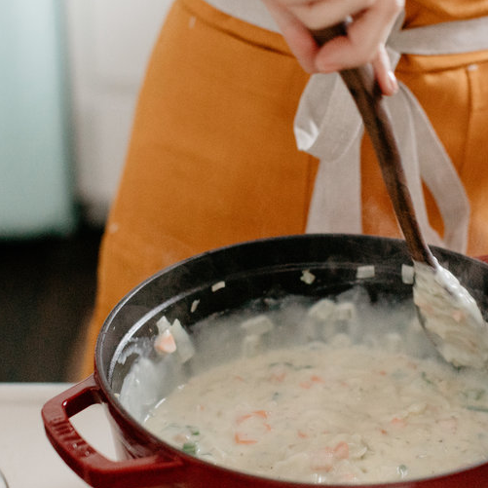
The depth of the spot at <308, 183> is 93.0 cm.
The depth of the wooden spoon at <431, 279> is 72.4 cm.
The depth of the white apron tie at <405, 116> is 89.5 cm.
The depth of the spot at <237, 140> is 92.8 cm.
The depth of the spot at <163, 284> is 72.4 cm.
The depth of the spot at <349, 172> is 90.6 cm.
